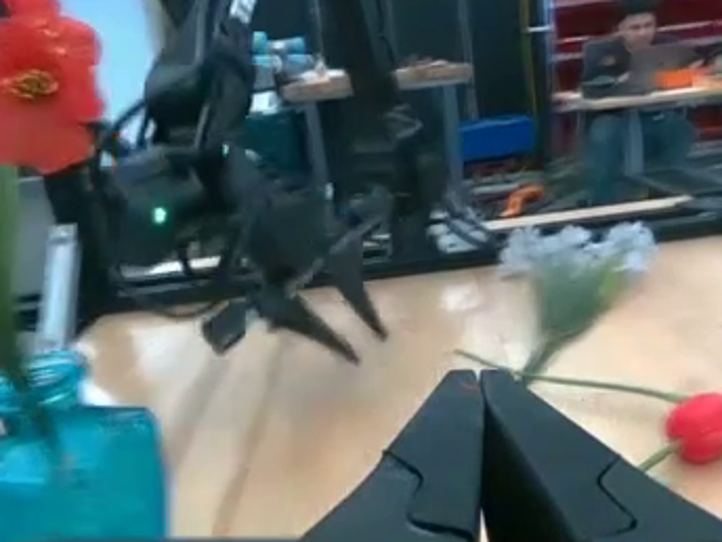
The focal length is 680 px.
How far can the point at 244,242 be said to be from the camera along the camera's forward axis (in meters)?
0.511

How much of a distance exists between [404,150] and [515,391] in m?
0.625

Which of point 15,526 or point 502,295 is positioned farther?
point 502,295

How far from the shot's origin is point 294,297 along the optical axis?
20.78 inches

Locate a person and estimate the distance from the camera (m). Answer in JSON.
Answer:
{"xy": [634, 53], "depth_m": 3.206}

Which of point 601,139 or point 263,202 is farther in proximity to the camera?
point 601,139

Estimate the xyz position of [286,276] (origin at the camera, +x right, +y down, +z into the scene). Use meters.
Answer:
(-0.055, 0.004, 0.523)

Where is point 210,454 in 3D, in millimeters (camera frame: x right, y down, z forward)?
(-99, 123, 461)

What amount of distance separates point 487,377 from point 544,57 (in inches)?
170.60

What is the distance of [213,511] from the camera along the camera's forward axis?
400 millimetres

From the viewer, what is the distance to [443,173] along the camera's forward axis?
75.9 cm

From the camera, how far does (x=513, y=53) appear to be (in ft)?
13.745

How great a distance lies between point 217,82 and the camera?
51.6 cm

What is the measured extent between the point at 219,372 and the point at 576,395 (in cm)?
29.5

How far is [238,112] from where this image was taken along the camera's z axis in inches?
20.67

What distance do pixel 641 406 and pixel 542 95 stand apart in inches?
158.70

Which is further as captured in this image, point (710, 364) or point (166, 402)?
point (166, 402)

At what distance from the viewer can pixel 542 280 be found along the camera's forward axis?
62.4 cm
